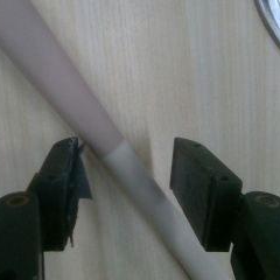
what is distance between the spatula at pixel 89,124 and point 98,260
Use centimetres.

Roughly 7.6 centimetres.

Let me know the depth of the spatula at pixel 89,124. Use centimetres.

9.6 centimetres.

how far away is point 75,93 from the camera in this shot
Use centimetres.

Maybe 9.3 centimetres.

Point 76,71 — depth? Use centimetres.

I'd estimate 10.6 centimetres.

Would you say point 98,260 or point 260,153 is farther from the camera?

My answer is point 260,153.

